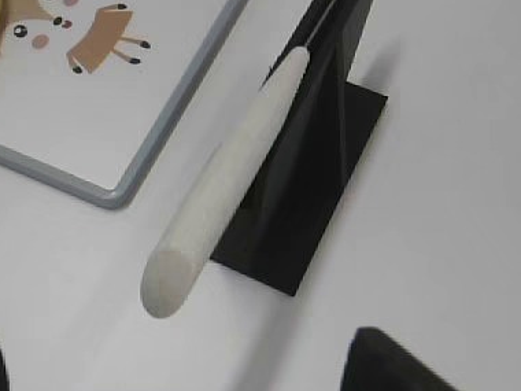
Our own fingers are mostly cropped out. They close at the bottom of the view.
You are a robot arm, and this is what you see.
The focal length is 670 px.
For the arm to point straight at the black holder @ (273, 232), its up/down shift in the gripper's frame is 3 inches down.
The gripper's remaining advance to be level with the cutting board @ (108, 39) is 15 inches.
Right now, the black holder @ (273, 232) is 11 inches from the gripper tips.
